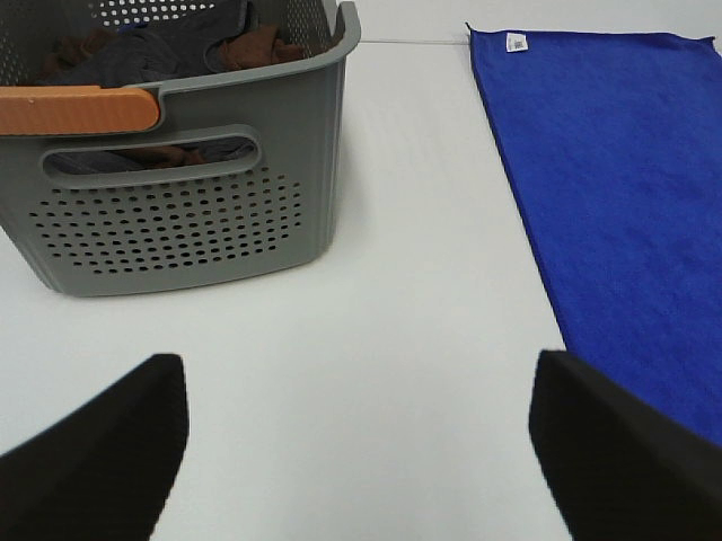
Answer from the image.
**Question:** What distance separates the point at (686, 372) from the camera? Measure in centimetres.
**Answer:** roughly 41.2 cm

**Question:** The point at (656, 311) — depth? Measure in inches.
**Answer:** roughly 17.6 in

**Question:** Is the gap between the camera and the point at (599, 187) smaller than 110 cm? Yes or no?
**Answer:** yes

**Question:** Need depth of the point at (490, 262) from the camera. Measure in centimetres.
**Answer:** roughly 47.3 cm

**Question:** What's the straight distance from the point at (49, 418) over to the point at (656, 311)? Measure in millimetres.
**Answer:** roughly 450 mm

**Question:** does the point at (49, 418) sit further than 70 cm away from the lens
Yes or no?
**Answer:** no

